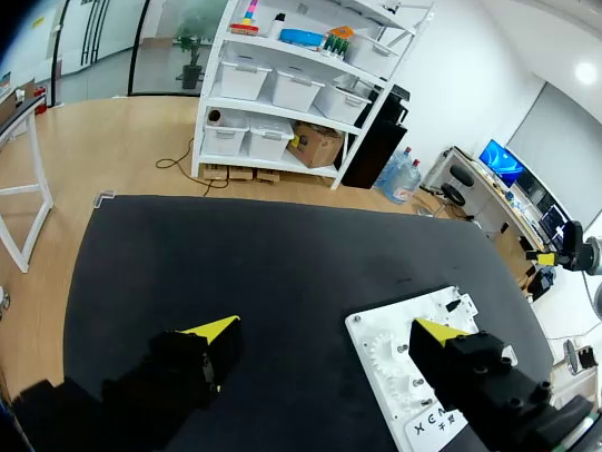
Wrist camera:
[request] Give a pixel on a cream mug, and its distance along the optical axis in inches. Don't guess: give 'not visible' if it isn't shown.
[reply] not visible
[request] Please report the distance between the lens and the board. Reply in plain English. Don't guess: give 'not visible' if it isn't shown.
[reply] It's 9.3in away.
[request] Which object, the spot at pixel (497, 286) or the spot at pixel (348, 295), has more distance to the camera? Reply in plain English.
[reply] The spot at pixel (497, 286), by depth.
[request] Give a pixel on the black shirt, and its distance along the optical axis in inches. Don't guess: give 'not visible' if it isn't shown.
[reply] not visible
